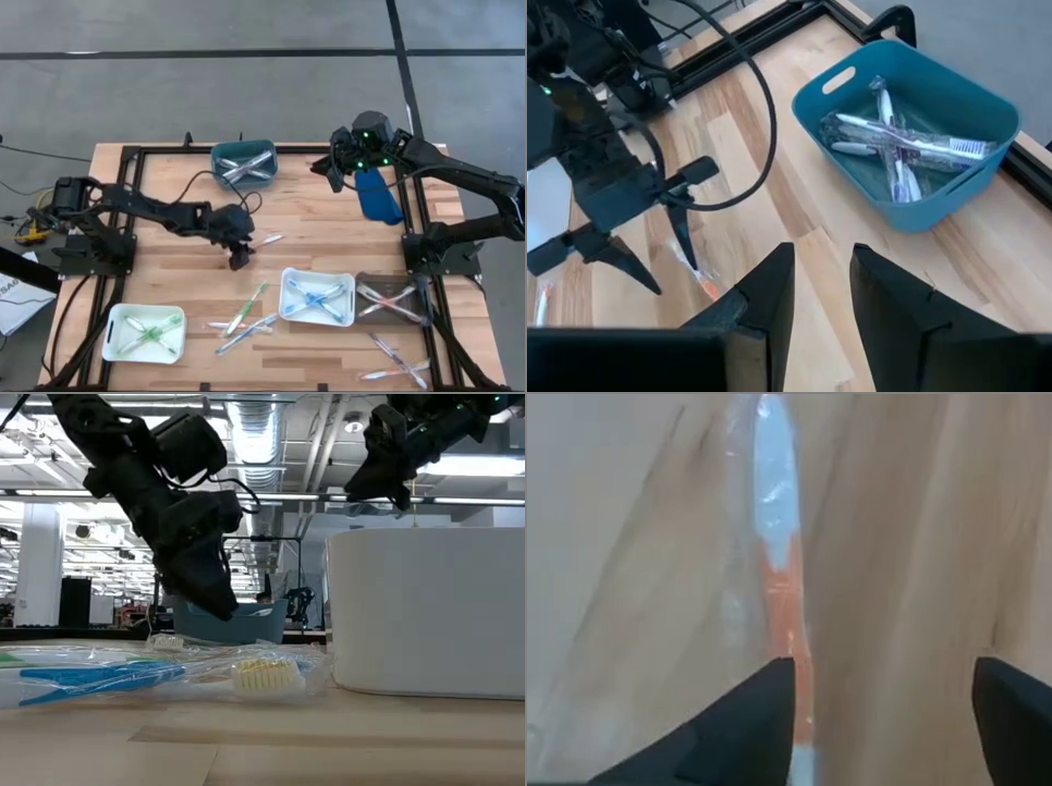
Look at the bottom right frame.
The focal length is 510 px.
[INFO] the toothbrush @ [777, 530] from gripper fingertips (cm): 7.1
